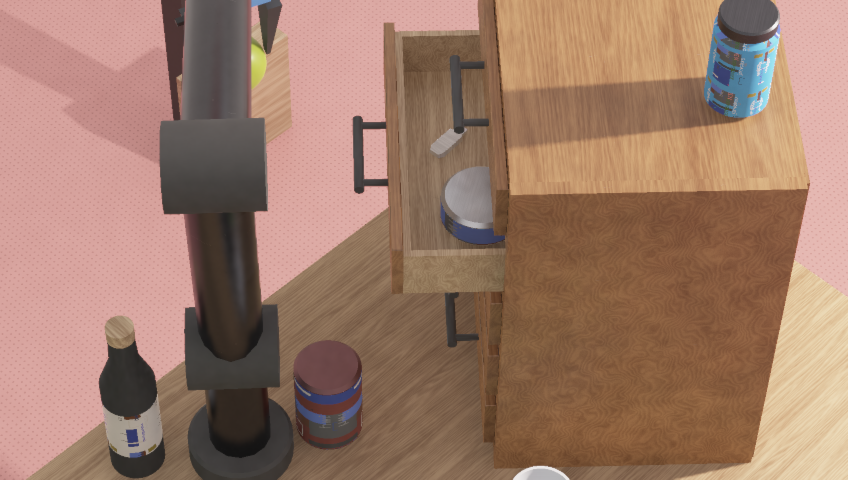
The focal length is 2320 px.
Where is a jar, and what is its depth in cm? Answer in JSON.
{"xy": [742, 57], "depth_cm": 220.0}
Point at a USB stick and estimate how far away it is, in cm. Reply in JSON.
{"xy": [446, 143], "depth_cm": 246.9}
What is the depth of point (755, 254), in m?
2.284
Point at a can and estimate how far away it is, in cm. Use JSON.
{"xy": [328, 394], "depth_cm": 248.4}
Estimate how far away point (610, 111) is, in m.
2.275
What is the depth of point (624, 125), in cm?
226.3
